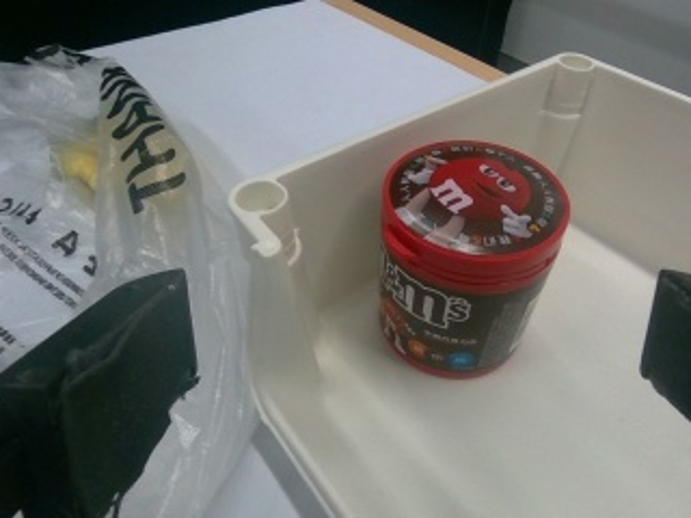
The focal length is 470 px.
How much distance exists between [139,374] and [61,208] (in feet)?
0.727

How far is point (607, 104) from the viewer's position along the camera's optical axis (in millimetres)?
219

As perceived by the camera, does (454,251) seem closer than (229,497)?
Yes

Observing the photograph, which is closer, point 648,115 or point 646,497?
point 646,497

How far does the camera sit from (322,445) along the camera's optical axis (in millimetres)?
174

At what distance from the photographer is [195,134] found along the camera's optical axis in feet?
1.065

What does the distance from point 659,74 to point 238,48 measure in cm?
140.0

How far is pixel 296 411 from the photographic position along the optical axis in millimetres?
177

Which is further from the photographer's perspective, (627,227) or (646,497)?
(627,227)

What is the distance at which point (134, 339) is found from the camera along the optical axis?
6.7 cm

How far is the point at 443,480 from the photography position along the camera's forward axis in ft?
0.545

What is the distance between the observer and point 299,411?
0.583 ft

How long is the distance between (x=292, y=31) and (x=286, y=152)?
0.202m

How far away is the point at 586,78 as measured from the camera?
0.218 m

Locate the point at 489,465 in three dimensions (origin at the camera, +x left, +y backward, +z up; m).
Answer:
(-0.053, -0.169, -0.076)

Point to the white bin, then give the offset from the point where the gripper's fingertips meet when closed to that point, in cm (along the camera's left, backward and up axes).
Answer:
(610, 119), offset (-11.3, -10.9, 7.5)

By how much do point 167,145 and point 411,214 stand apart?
0.129m

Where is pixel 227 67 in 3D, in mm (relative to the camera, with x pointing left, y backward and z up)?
(97, -395, 158)

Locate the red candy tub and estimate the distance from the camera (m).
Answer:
(473, 257), 0.140 m
